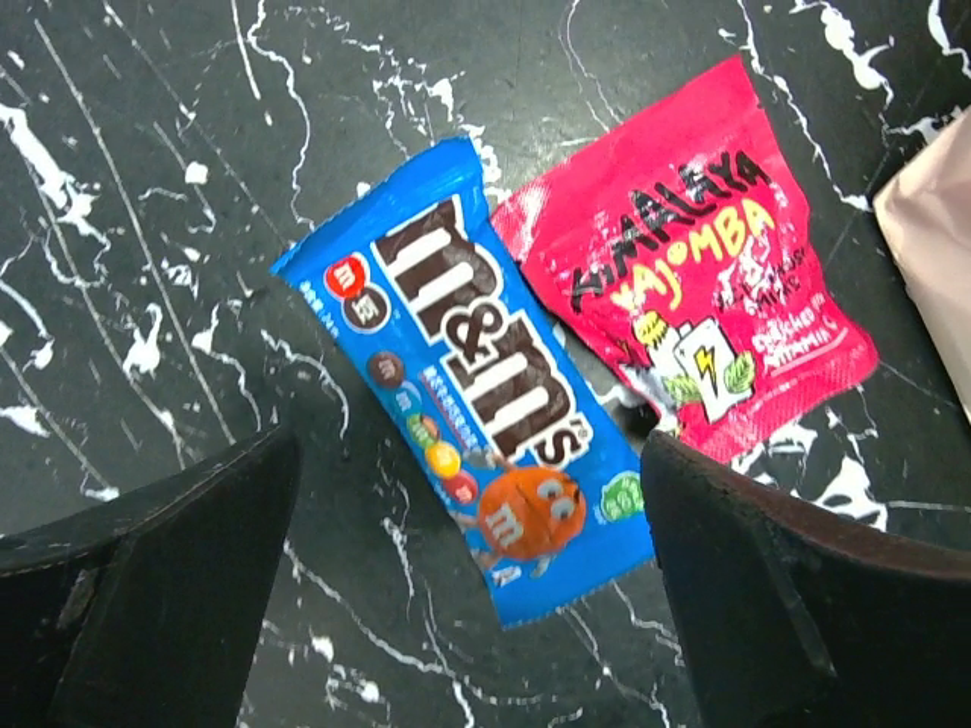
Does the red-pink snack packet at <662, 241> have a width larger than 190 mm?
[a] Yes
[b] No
b

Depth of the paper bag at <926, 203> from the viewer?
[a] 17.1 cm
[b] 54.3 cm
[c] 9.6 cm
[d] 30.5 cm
a

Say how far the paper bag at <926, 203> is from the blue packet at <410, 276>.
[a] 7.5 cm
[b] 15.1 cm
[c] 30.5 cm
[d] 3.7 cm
b

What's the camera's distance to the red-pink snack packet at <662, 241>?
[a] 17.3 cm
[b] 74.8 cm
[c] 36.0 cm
a

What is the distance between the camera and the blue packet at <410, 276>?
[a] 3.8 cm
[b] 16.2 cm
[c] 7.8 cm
b

